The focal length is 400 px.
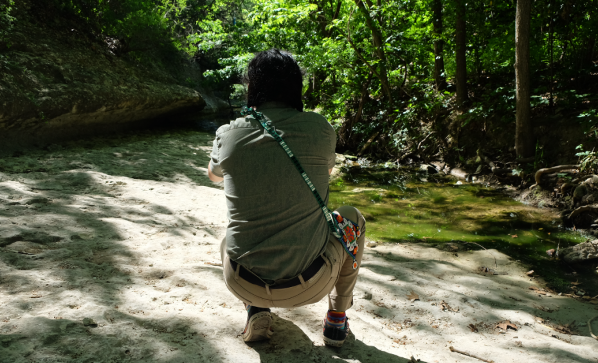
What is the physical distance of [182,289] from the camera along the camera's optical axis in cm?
273

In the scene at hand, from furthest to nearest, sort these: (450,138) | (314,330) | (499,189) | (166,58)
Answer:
(166,58) > (450,138) > (499,189) > (314,330)

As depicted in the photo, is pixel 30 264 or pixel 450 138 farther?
pixel 450 138

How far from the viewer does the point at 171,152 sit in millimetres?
8143

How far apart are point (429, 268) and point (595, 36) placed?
6.28 meters

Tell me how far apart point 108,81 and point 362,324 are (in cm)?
772

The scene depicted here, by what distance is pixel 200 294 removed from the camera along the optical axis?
269 cm

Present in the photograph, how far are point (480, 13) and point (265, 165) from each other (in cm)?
862

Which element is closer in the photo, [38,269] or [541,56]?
[38,269]

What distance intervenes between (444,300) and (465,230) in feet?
8.12

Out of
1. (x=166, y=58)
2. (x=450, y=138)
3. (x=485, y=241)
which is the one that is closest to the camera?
(x=485, y=241)

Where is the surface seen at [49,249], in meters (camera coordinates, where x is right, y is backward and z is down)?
(-1.91, -3.04, 0.52)

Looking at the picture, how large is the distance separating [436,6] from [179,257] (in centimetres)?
886

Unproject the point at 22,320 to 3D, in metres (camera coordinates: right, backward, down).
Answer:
(-1.37, -1.98, 0.69)

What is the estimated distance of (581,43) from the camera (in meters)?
8.13

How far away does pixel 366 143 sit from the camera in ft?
37.8

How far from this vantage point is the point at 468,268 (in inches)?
159

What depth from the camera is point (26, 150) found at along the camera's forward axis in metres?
6.23

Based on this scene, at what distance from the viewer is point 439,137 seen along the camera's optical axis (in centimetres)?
986

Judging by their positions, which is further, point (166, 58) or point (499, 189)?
point (166, 58)

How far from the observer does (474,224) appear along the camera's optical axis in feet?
18.3

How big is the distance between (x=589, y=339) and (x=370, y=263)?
5.96 feet

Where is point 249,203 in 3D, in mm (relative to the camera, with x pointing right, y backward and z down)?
(-225, -1791, 100)
